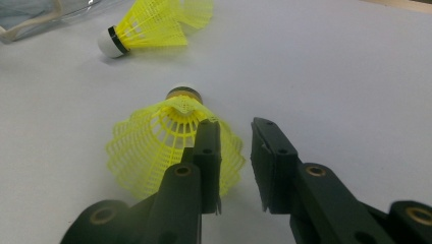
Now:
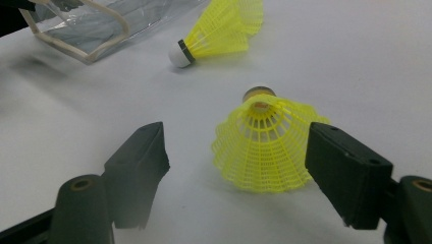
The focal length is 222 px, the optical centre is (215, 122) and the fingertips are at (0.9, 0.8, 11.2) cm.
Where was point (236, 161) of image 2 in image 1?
[141, 166]
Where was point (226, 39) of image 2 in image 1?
[161, 30]
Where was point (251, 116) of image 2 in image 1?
[171, 117]
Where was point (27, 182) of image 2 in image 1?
out of view
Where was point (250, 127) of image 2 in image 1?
[167, 129]
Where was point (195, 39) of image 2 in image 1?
[127, 27]
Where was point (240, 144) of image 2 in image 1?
[151, 147]
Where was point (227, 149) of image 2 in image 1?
[131, 152]
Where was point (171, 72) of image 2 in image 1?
[101, 62]
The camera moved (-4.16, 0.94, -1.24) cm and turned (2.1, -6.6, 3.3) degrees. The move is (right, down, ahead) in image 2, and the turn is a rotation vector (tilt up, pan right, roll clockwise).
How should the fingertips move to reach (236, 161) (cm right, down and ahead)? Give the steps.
Same point in image 1: (141, 166)
Lens distortion: small
Without the rotation = (141, 166) rotated by (-2.1, 6.6, -3.3) degrees = (171, 176)
Shift in x = 171 − 236 = -65 px
Pixels from centre = 171 − 215 = -44 px
Depth = (focal length × move right − pixels from centre × move ahead) ÷ shift = (222 × (-4.16) − (-44) × (-1.24)) ÷ (-65) = (-923.52 − 54.56) ÷ (-65) = -978.08 ÷ (-65) = 15.0 cm
Right of the camera = (x − centre x) × depth ÷ focal length = (236 − 215) × 15.0 ÷ 222 = 1.4 cm
Down from the camera = (y − centre y) × depth ÷ focal length = (161 − 122) × 15.0 ÷ 222 = 2.6 cm
From the fingertips = (right, down, depth) − fingertips = (1.4, 2.6, 15.0) − (0.9, 0.8, 11.2) = (0.5, 1.8, 3.8) cm
Between the fingers? no
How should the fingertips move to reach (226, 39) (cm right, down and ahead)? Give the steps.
Same point in image 1: (161, 30)
Lens distortion: small
Without the rotation = (161, 30) rotated by (-2.1, 6.6, -3.3) degrees = (183, 44)
Shift in x = 183 − 226 = -43 px
Pixels from centre = 183 − 215 = -32 px
Depth = (focal length × move right − pixels from centre × move ahead) ÷ shift = (222 × (-4.16) − (-32) × (-1.24)) ÷ (-43) = (-923.52 − 39.68) ÷ (-43) = -963.2 ÷ (-43) = 22.4 cm
Right of the camera ≈ 1.2 cm
Down from the camera ≈ -8.5 cm
From the fingertips = (right, down, depth) − fingertips = (1.2, -8.5, 22.4) − (0.9, 0.8, 11.2) = (0.3, -9.3, 11.2) cm
Between the fingers? no
